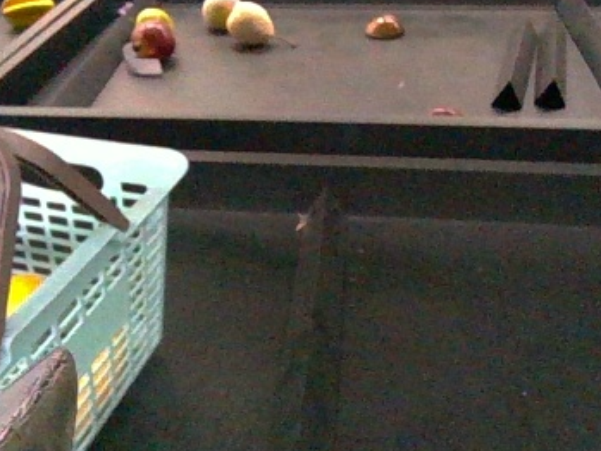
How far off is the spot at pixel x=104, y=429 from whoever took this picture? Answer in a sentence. It's roughly 577 millimetres from the lens.
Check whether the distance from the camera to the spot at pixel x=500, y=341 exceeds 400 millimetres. Yes
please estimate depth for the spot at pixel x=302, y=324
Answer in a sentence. Its depth is about 658 millimetres.
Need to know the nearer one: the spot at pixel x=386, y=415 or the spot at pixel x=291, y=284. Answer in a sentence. The spot at pixel x=386, y=415 is closest.
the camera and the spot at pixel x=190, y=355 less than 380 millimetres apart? No
